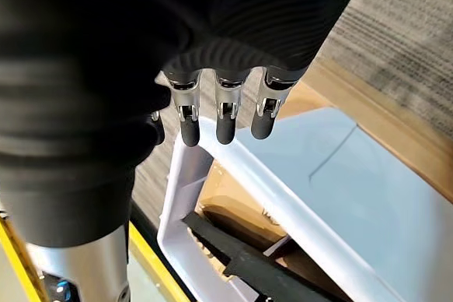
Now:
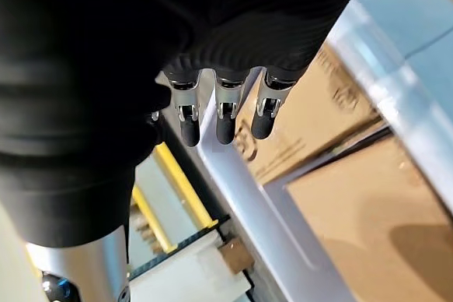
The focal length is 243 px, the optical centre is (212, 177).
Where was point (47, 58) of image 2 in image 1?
on the gripper
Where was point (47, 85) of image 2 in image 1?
on the gripper
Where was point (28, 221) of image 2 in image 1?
on the gripper
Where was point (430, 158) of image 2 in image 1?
[342, 269]
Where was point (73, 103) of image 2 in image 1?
on the gripper
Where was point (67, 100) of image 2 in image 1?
on the gripper
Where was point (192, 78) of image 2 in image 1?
on the gripper
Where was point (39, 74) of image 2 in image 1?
on the gripper
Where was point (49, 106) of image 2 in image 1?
on the gripper
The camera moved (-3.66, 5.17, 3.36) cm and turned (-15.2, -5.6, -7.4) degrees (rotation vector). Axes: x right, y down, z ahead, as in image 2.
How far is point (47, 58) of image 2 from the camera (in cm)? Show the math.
Match in image 1: it moves with the camera, so can't triangulate
Depth: about 4.2 cm
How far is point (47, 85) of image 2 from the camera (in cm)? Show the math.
Match in image 1: it moves with the camera, so can't triangulate
Depth: about 4.4 cm
